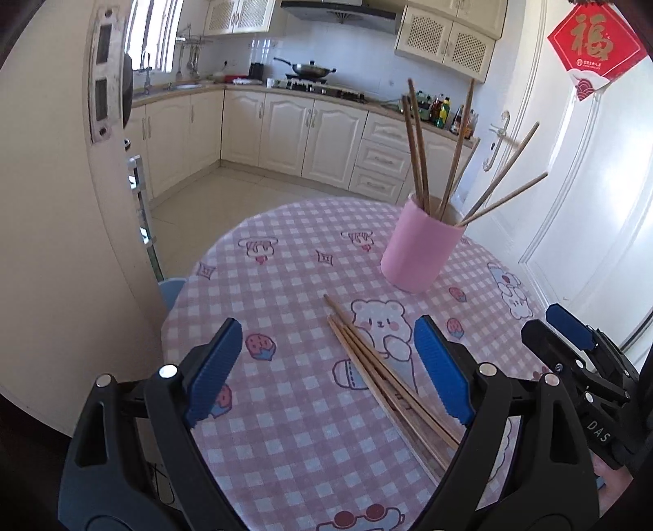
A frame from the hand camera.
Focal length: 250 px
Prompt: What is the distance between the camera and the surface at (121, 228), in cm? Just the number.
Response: 21.6

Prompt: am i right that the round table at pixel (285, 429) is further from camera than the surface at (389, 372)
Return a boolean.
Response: False

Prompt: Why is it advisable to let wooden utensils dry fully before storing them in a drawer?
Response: Drying them fully helps to prevent mould from growing on the damp wood.

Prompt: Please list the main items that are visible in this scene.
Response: Chopsticks, pink cup, covered table, cabinets, wok, range hood, red decoration, gripper

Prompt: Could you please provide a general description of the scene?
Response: A two-jawed gripper with blue pads is positioned over a table covered with a checked cloth decorated with cartoon bears and strawberries. Several wooden chopsticks lie on the cloth, and others stand in a pink cup. Behind the table are cream cabinets, a counter with a pan on the stove, and a white door bearing a red decoration.

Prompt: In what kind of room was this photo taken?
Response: A home kitchen

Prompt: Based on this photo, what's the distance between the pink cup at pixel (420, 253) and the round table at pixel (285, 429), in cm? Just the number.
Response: 22.8

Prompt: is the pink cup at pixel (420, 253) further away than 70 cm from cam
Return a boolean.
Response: False

